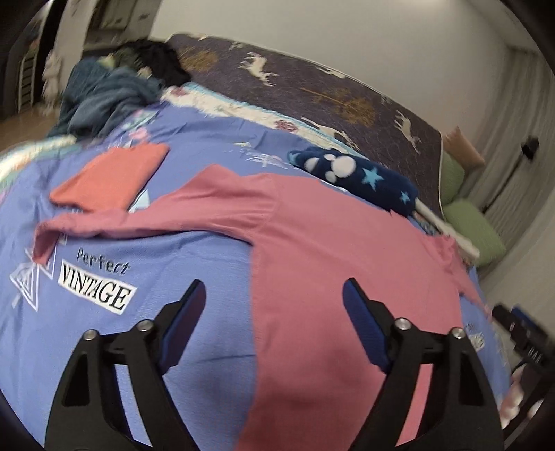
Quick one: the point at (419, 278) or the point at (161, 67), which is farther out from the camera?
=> The point at (161, 67).
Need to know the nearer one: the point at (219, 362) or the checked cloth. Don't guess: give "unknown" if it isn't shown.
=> unknown
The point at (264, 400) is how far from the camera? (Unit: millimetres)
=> 113 mm.
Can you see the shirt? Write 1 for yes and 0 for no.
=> 1
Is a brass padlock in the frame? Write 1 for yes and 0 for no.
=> 0
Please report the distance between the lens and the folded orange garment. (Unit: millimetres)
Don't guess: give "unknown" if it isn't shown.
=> 342 mm.
